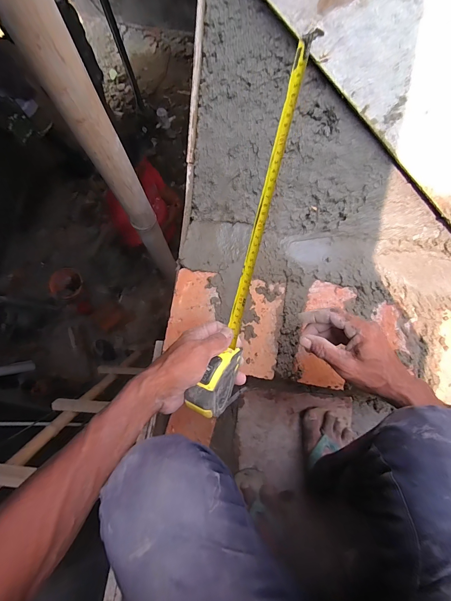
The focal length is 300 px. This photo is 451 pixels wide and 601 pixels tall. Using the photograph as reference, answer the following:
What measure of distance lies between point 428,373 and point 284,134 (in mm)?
471

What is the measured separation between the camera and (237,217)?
1.881 ft

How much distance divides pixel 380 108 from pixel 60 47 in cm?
46.0

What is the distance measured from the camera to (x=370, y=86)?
0.470m

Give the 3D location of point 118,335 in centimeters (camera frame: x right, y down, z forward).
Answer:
(-95.3, 31.2, 269.1)

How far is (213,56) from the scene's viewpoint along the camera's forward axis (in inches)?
19.31

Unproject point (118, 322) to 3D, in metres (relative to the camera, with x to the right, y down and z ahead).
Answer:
(-0.963, 0.198, 2.717)

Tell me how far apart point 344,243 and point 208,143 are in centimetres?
31.4

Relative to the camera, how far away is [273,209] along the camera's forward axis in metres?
0.567

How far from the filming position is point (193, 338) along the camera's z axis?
1.250ft

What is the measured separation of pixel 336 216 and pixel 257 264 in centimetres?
17.0

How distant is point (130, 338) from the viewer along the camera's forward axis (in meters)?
2.699

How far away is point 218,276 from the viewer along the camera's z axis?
22.68 inches

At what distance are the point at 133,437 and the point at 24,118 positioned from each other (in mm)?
1946

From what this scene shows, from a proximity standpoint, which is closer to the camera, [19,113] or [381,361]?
[381,361]

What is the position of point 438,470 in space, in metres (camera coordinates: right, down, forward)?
(0.161, 0.129, 0.228)

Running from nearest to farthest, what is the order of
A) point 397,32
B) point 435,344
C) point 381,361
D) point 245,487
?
point 381,361 < point 397,32 < point 435,344 < point 245,487

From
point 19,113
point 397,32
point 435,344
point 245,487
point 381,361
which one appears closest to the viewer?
point 381,361

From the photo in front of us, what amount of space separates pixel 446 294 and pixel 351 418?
0.316 m

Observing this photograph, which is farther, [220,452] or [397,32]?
[220,452]

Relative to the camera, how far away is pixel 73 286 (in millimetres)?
2657

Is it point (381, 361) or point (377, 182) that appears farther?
point (377, 182)

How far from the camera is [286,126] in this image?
1.120ft
